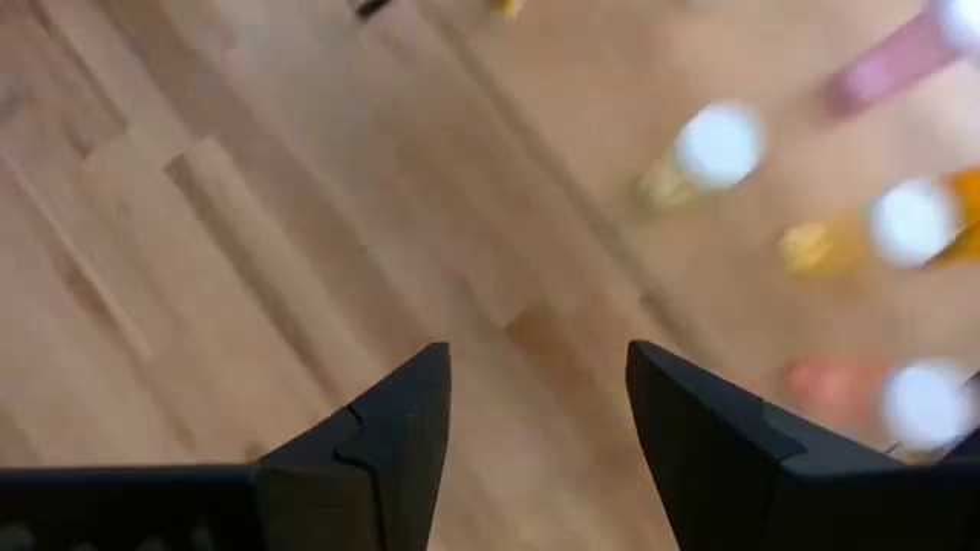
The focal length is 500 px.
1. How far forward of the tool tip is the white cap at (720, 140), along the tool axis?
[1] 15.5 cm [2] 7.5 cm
2
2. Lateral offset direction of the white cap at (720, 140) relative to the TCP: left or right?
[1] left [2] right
2
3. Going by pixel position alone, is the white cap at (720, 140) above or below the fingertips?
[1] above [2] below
1
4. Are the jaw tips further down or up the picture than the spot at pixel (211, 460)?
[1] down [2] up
2
